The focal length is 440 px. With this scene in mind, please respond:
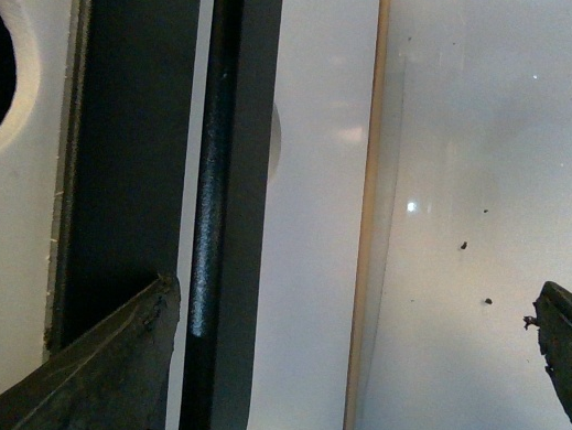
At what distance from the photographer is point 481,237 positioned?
210mm

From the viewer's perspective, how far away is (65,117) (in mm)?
85

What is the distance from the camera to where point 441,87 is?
0.223 metres

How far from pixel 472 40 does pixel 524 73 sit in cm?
3.2

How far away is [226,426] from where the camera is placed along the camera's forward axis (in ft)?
0.274

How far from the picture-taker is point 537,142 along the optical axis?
19.8 centimetres

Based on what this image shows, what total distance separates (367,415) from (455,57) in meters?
0.196

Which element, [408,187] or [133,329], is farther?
[408,187]

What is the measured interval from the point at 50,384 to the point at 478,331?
19.4 cm

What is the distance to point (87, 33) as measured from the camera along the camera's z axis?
83mm

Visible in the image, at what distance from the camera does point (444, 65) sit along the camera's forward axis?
0.729 ft

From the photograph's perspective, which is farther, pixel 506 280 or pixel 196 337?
pixel 506 280

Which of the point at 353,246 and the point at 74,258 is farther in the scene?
the point at 353,246

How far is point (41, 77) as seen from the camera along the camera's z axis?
82mm

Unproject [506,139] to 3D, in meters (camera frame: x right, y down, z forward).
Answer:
(0.107, -0.036, 0.205)

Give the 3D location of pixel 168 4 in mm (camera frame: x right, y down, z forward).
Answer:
(-25, -45, 95)

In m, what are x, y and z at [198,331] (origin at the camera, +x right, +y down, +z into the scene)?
(-0.015, 0.021, 0.079)

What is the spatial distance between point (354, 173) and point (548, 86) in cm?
9.9

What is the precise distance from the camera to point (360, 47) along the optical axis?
8.32 inches

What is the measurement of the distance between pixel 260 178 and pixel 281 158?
0.075m

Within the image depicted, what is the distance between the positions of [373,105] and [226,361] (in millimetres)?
178
